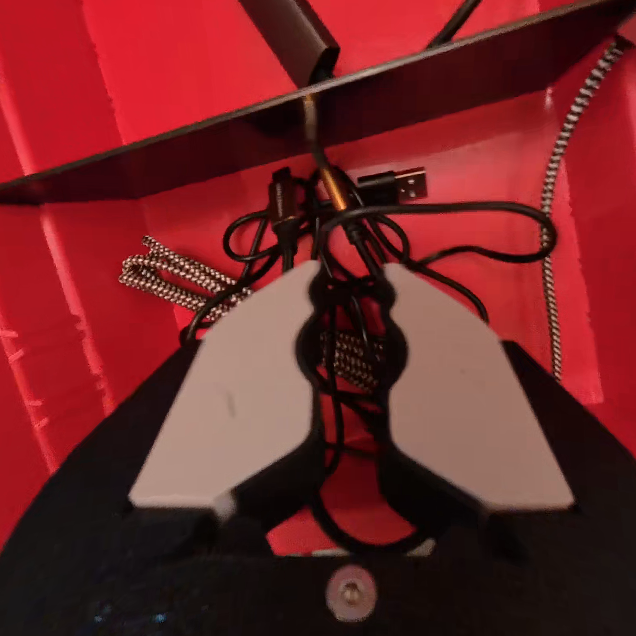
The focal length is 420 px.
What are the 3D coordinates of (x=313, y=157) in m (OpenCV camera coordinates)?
(-0.001, -0.069, 0.180)

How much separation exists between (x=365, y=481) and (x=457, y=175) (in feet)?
0.432

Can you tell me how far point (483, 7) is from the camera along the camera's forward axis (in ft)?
0.502

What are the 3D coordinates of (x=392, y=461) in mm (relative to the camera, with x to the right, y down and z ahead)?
(13, 24, 72)

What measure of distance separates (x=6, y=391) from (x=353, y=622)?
135 mm

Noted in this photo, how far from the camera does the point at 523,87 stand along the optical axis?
14.3cm

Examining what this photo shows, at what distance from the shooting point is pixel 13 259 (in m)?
0.147

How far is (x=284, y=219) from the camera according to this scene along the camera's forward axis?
15.4cm

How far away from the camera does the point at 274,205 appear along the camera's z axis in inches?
6.19

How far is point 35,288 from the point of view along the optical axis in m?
0.153

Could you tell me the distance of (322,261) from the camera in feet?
0.575

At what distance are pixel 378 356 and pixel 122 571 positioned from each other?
12.7 cm

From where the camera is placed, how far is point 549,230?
0.135 meters

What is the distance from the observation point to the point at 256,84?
179 mm

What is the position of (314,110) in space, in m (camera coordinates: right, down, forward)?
(0.000, -0.060, 0.119)
